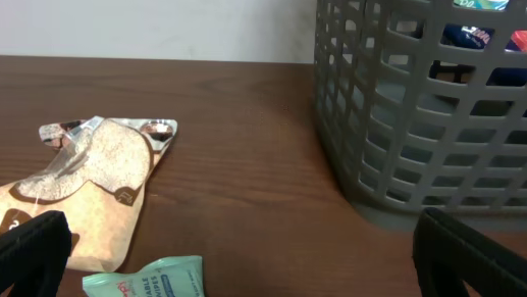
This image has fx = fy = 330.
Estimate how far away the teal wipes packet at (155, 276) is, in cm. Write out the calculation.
True size ≈ 8.0 cm
Endpoints: (89, 276), (202, 276)
Size in the image = 202 - 89 = 113 px
Distance = focal length · true size / size in the image = 330 · 8.0 / 113 = 23.4 cm
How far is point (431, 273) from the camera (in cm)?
7.3
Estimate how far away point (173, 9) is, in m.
0.566
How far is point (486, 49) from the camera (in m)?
0.183
